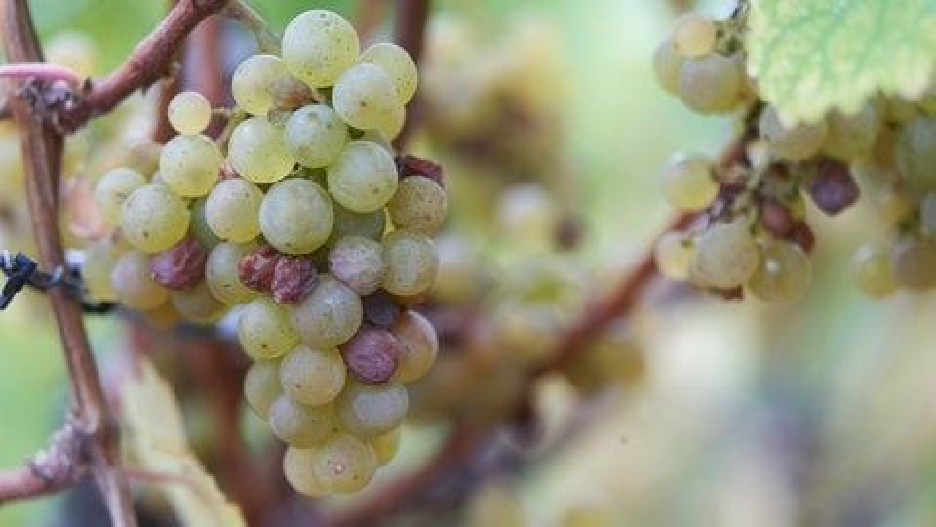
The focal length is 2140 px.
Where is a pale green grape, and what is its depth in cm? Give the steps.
Position in the image: (297, 215)
Edge pixels: (285, 180), (307, 252)
Apparent span = √((307 − 285)² + (252 − 180)²) = 75 px
Real span ≈ 1.4 cm
Depth = focal length × real span / apparent span = 2140 × 1.4 / 75 = 39.9 cm
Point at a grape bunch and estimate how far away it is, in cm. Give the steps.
Position in the image: (293, 244)
Edge pixels: (262, 53), (336, 490)
Apparent span = √((336 − 262)² + (490 − 53)²) = 443 px
Real span ≈ 8.4 cm
Depth = focal length × real span / apparent span = 2140 × 8.4 / 443 = 40.6 cm
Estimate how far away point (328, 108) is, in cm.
40.0
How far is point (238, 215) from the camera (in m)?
0.401
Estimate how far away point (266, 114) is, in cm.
40.5
